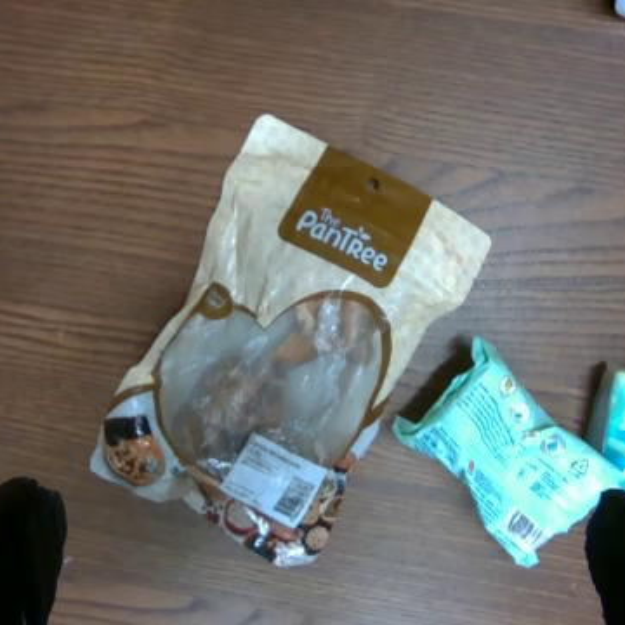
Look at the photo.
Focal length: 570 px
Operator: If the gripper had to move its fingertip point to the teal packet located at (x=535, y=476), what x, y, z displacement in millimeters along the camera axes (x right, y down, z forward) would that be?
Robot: (120, 56, 215)
